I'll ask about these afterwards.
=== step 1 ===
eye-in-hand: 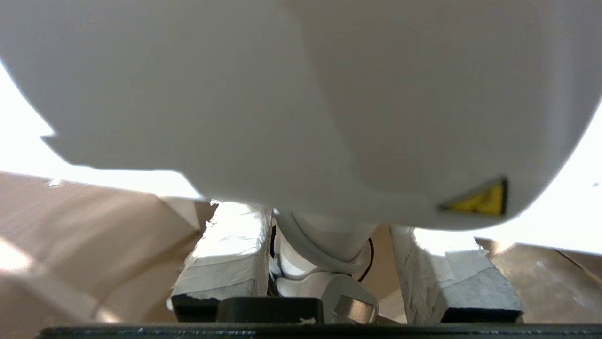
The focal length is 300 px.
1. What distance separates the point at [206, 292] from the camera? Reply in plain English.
2.9 inches, roughly.
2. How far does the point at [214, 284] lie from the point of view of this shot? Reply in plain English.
Estimated at 2.9 inches.
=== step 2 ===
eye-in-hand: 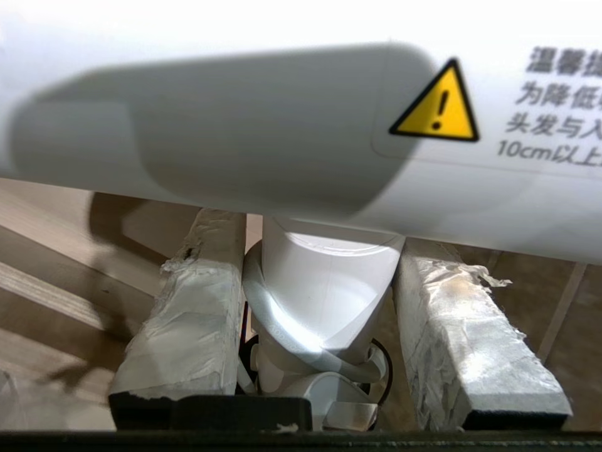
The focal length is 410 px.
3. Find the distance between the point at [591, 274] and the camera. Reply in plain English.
11.9 inches or so.
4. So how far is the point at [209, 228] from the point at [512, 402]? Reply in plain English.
I'd say 3.3 inches.
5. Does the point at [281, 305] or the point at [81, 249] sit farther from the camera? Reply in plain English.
The more distant is the point at [81, 249].
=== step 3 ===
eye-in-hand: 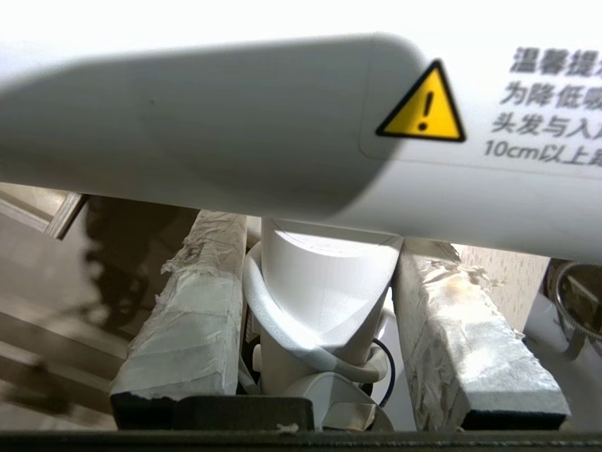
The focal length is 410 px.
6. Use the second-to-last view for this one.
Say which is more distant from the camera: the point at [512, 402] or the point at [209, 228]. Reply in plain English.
Probably the point at [209, 228].
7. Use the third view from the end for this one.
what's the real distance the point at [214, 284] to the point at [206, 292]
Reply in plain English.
They're about 0.1 inches apart.
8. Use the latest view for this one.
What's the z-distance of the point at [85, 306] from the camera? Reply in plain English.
25.5 inches.
